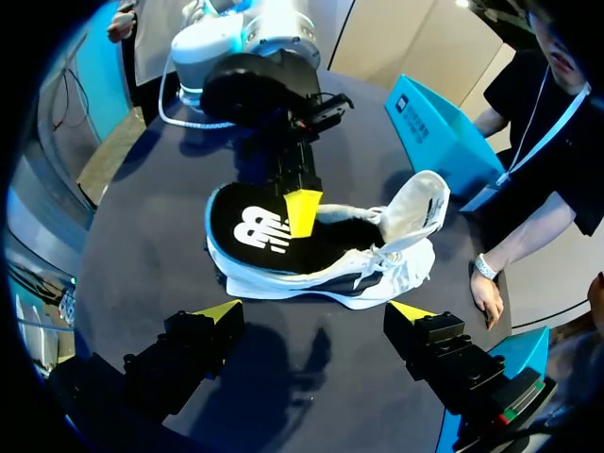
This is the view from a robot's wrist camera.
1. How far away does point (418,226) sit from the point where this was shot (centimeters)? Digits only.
15.6
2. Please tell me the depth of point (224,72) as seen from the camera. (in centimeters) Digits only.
9.5
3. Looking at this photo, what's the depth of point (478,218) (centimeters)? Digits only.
42.6
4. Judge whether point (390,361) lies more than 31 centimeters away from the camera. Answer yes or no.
no
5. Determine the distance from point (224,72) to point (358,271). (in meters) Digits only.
0.193
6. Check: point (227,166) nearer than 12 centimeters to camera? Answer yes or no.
no
